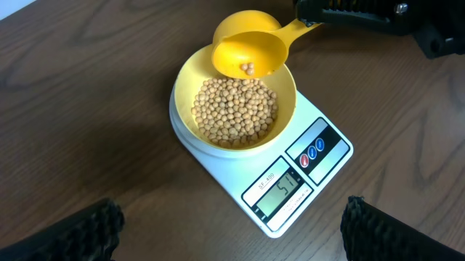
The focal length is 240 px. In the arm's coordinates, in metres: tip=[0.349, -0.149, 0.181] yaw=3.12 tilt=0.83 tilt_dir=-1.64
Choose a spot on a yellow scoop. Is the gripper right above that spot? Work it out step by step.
Yellow scoop: at (247, 50)
Going straight down, the gripper lands at: (225, 220)
Gap right in the picture ≈ 0.015 m
Gap up in the picture ≈ 0.141 m
Picture right, in the arm's axes = (cos(yaw), sin(yaw)) = (cos(3.12), sin(3.12)) = (-1.000, 0.022)
Picture up, in the arm's axes = (-sin(yaw), cos(yaw)) = (-0.022, -1.000)
Move = gap right · picture right + gap up · picture up = 0.015 · (-1.000, 0.022) + 0.141 · (-0.022, -1.000) = (-0.018, -0.141) m
New position = tip + move = (0.349, -0.149) + (-0.018, -0.141) = (0.331, -0.290) m
Length of the move = √((-0.018)² + (-0.141)²) = 0.142 m
Lined up (within 0.02 m)? 0.142 ≥ 0.02, so no
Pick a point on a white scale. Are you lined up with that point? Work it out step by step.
White scale: at (317, 151)
Going straight down, the gripper lands at: (225, 220)
Gap right in the picture ≈ 0.110 m
Gap up in the picture ≈ 0.079 m
Picture right, in the arm's axes = (cos(yaw), sin(yaw)) = (cos(3.12), sin(3.12)) = (-1.000, 0.022)
Picture up, in the arm's axes = (-sin(yaw), cos(yaw)) = (-0.022, -1.000)
Move = gap right · picture right + gap up · picture up = 0.110 · (-1.000, 0.022) + 0.079 · (-0.022, -1.000) = (-0.112, -0.077) m
New position = tip + move = (0.349, -0.149) + (-0.112, -0.077) = (0.237, -0.226) m
Length of the move = √((-0.112)² + (-0.077)²) = 0.136 m
Lined up (within 0.02 m)? 0.136 ≥ 0.02, so no
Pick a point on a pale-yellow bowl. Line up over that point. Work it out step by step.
Pale-yellow bowl: at (184, 86)
Going straight down, the gripper lands at: (225, 220)
Gap right in the picture ≈ -0.046 m
Gap up in the picture ≈ 0.131 m
Picture right, in the arm's axes = (cos(yaw), sin(yaw)) = (cos(3.12), sin(3.12)) = (-1.000, 0.022)
Picture up, in the arm's axes = (-sin(yaw), cos(yaw)) = (-0.022, -1.000)
Move = gap right · picture right + gap up · picture up = -0.046 · (-1.000, 0.022) + 0.131 · (-0.022, -1.000) = (0.043, -0.132) m
New position = tip + move = (0.349, -0.149) + (0.043, -0.132) = (0.392, -0.281) m
Length of the move = √(0.043² + (-0.132)²) = 0.139 m
Lined up before the move (within 0.02 m)? 0.139 ≥ 0.02, so no
